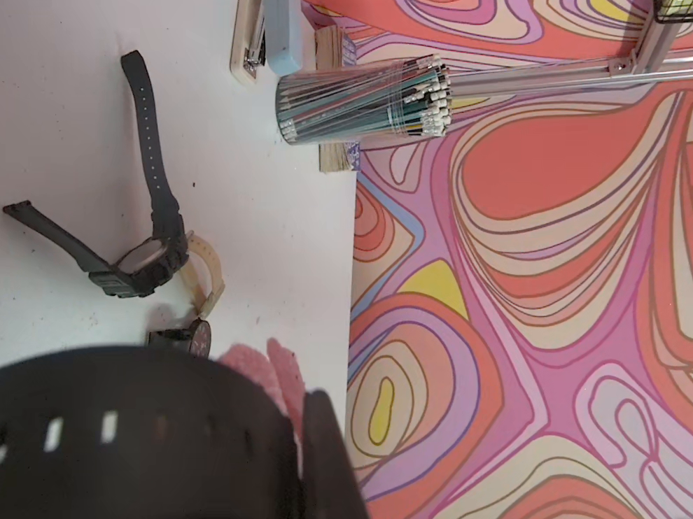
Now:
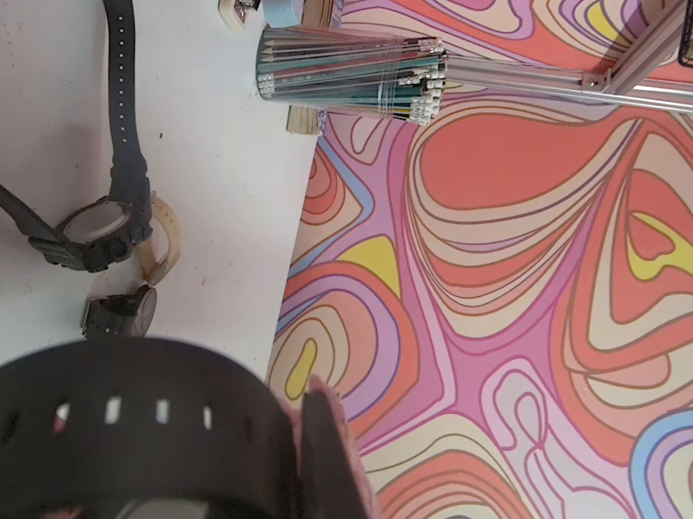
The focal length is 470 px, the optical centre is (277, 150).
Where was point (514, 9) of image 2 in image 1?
[517, 14]
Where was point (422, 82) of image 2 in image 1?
[426, 96]
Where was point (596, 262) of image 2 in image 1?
[669, 246]
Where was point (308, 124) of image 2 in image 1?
[338, 160]
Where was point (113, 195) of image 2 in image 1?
[155, 235]
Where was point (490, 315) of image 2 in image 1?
[566, 322]
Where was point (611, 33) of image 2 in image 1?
[621, 15]
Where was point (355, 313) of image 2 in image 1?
[426, 344]
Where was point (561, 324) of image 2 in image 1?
[646, 319]
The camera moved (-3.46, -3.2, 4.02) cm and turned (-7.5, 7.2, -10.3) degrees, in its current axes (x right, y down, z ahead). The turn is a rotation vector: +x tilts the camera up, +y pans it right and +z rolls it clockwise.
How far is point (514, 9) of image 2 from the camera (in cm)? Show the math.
Same point in image 1: (517, 14)
Lens distortion: small, but non-square pixels can throw off triangulation
Depth ≈ 66.0 cm
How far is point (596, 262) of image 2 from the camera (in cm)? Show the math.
Same point in image 1: (669, 246)
Lens distortion: small, but non-square pixels can throw off triangulation
Depth ≈ 69.9 cm
